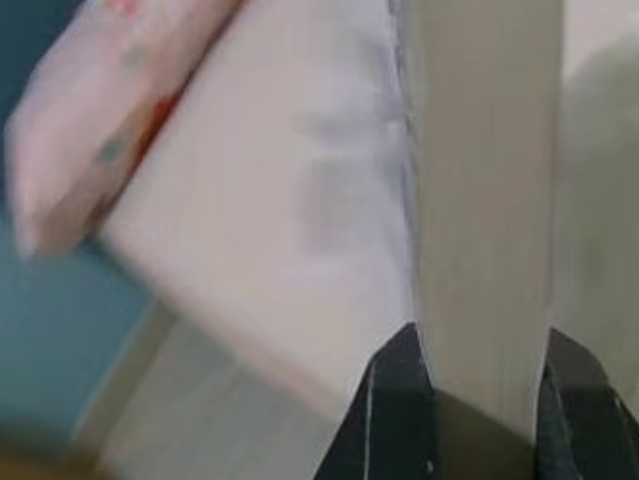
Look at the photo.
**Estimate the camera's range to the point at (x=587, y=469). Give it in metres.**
0.070 m

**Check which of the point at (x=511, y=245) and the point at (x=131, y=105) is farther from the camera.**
the point at (x=131, y=105)

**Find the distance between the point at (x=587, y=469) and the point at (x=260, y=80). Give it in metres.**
0.794 m

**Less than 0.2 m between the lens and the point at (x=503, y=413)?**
yes

